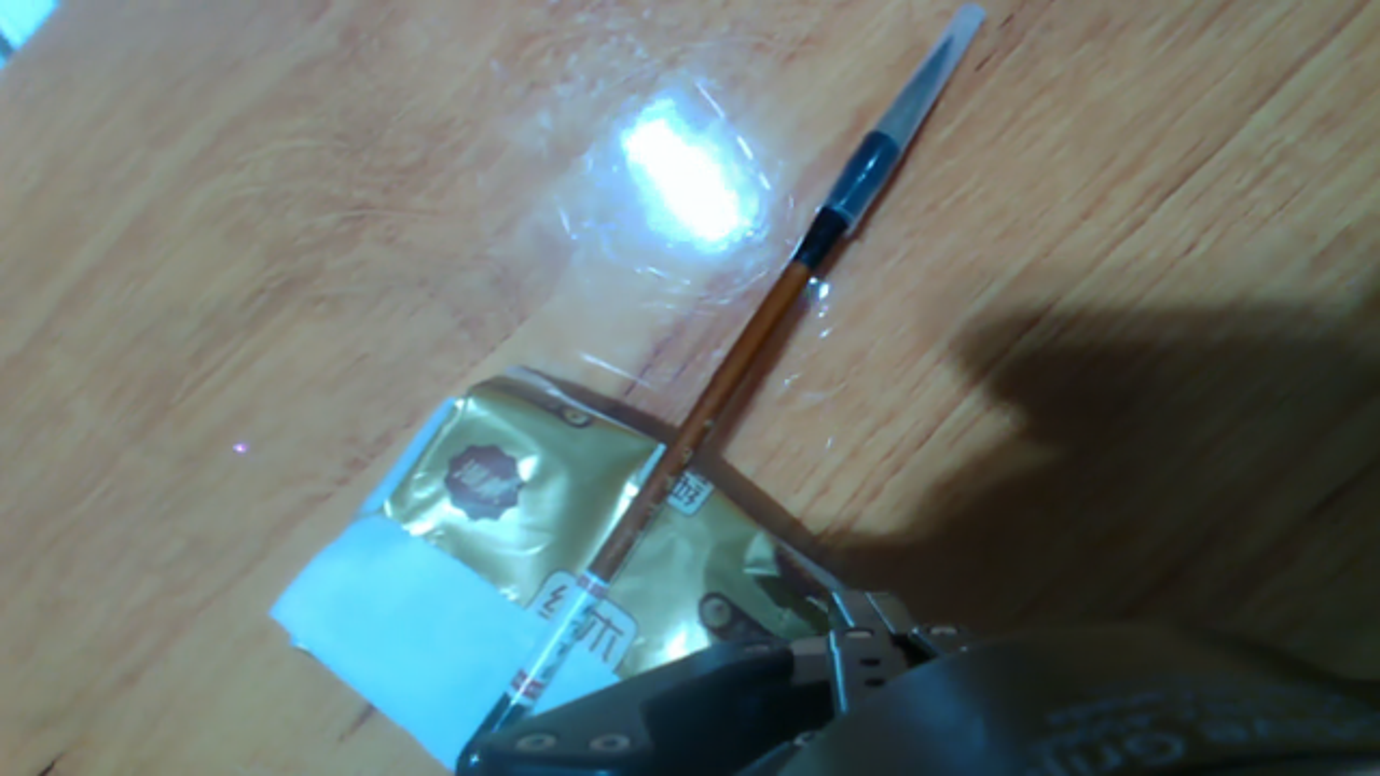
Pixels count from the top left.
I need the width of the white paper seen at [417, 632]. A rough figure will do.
6 cm.

